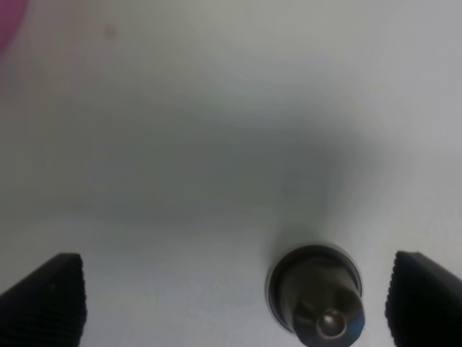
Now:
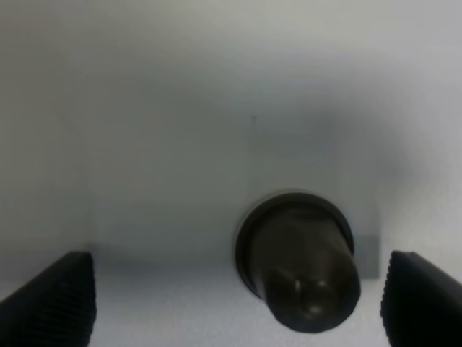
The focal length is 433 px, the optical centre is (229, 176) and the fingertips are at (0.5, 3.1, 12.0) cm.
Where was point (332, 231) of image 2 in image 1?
[344, 275]
